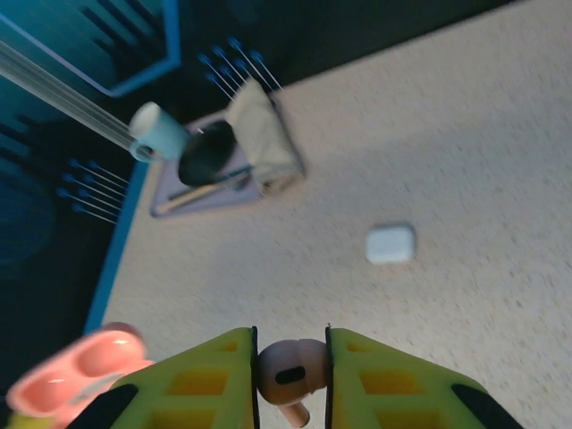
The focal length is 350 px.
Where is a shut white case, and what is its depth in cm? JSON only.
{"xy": [391, 244], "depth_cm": 41.7}
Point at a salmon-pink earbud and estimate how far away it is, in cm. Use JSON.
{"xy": [290, 367], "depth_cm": 8.4}
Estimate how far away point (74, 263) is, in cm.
74.5
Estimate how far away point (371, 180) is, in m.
0.492
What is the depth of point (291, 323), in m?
0.470
